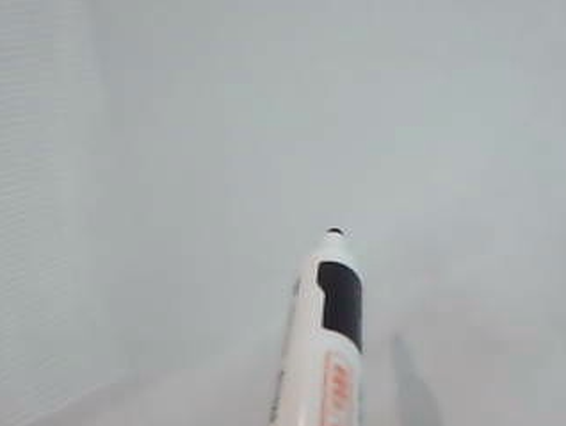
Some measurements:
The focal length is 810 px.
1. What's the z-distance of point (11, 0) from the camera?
0.396 metres
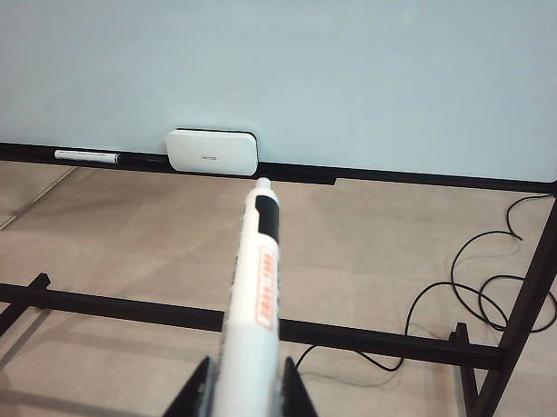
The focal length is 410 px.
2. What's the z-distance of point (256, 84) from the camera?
0.527 metres
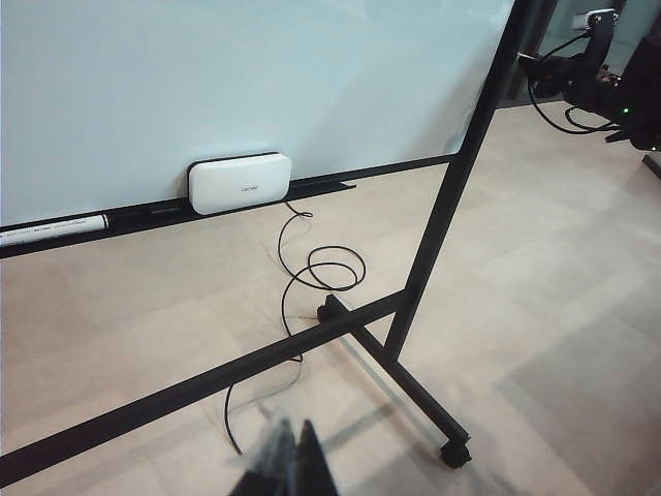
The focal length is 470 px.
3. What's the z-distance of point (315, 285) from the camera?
1.535 metres
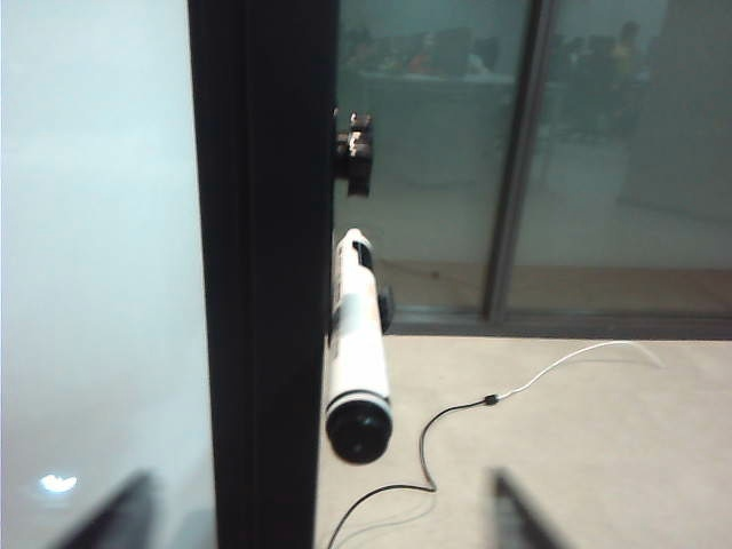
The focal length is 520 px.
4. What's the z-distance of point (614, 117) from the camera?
1.556 metres
